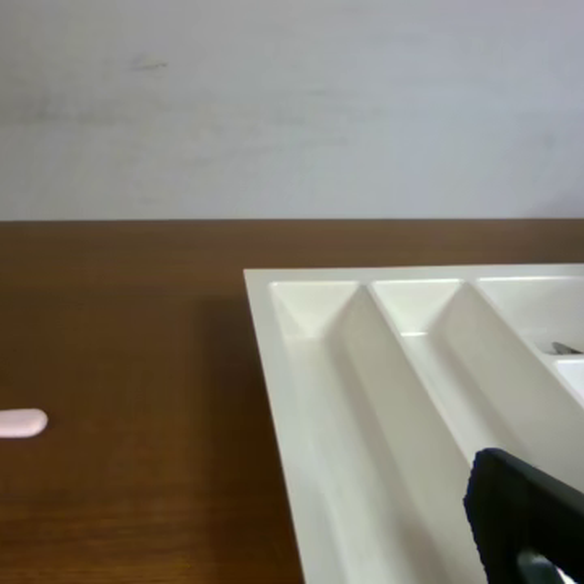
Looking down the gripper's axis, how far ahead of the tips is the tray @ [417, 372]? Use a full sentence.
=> The forward offset of the tray @ [417, 372] from the gripper's fingertips along the gripper's pointing direction is 19.3 centimetres.
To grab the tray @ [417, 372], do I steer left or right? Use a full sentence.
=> To bring the tool in line with the tray @ [417, 372], nudge it right.
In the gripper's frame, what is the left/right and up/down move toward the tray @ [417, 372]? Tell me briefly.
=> Go 11.8 centimetres to the right and 11.0 centimetres down.
